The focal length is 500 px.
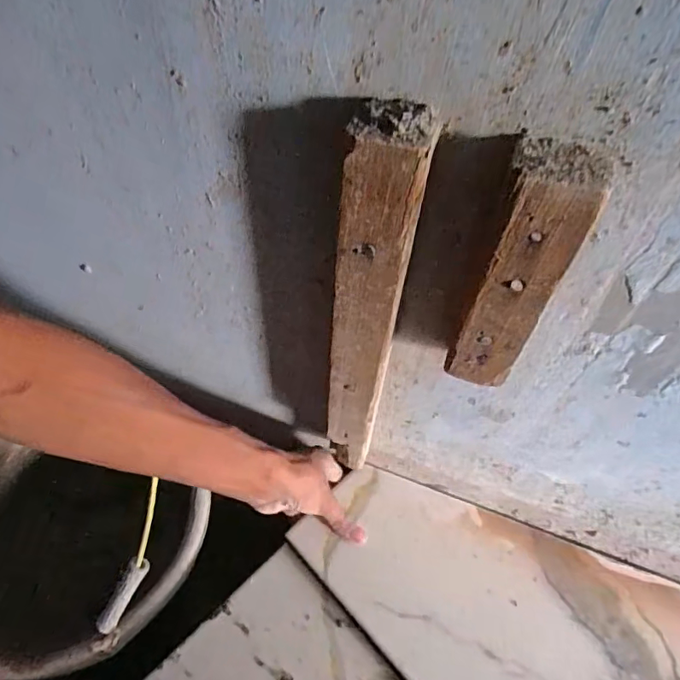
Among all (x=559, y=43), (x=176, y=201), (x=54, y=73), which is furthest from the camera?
(x=176, y=201)

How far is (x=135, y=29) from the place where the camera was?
21.9 centimetres

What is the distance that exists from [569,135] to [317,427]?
0.363 m

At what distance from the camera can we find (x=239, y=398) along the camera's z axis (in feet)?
1.668

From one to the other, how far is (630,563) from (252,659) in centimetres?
34.8

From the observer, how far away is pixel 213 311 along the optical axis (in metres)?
0.395

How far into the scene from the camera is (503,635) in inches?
17.65

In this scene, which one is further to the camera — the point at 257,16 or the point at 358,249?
the point at 358,249

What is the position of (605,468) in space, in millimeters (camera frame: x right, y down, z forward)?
(191, 92, 385)

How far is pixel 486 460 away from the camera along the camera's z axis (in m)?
0.437

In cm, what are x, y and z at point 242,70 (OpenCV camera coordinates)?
(-4.5, -12.3, 21.9)

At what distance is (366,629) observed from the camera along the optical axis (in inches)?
17.66

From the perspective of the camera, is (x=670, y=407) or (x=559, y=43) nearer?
(x=559, y=43)

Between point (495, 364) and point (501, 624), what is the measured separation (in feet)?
0.931

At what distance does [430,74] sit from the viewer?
19.7cm

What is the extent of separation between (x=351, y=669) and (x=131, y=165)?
1.422 ft

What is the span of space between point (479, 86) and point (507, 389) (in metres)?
0.211

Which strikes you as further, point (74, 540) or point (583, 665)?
point (74, 540)

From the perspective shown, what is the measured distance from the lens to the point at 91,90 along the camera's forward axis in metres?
0.256

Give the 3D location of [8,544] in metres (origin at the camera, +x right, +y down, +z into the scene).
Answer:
(-0.377, 0.230, 0.548)

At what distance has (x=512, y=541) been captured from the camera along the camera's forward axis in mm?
494

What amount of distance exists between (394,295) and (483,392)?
0.411 ft

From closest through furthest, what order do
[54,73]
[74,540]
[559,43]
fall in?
[559,43]
[54,73]
[74,540]
